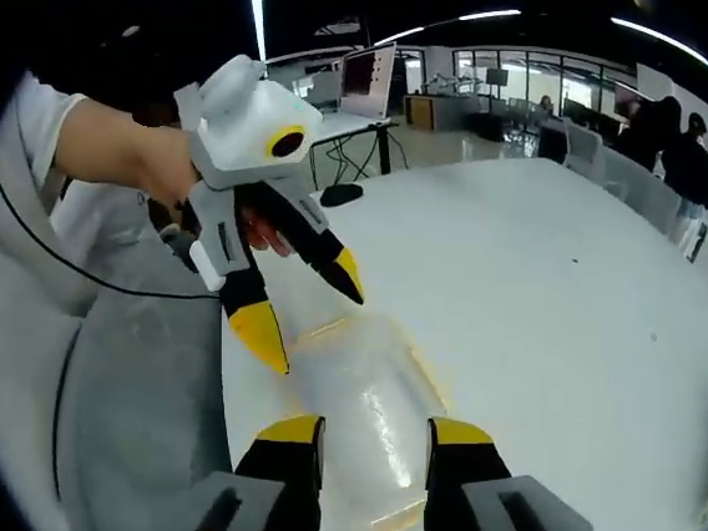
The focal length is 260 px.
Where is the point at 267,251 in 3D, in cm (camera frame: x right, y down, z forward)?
(-16.3, -2.9, 47.8)

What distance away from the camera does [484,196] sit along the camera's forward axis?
1.774ft

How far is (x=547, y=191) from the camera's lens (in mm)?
555

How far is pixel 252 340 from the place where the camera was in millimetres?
141

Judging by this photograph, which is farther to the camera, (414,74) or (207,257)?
(414,74)

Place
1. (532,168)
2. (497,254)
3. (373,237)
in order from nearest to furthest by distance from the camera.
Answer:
(497,254), (373,237), (532,168)

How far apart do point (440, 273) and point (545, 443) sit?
267 millimetres

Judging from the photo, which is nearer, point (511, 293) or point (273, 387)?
point (273, 387)

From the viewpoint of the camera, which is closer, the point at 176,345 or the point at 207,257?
the point at 207,257

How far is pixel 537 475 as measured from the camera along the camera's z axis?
13.9 cm

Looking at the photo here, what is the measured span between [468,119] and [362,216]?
4.947 meters

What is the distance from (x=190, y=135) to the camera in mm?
133

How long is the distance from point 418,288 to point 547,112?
5044 mm

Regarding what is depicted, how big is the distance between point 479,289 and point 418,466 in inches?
9.53

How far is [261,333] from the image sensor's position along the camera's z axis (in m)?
0.145

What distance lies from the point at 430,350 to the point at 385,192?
0.421 metres

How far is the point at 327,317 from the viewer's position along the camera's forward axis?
333mm

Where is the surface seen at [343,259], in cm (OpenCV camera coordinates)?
(-0.9, -0.5, 22.0)

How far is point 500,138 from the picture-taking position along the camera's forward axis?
3.771 meters

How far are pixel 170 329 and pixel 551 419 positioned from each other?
471 mm

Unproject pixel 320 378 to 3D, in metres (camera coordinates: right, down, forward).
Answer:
(-0.038, 0.123, 0.268)

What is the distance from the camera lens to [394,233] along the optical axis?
0.459 meters

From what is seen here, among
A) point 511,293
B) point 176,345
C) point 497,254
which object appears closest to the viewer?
point 176,345
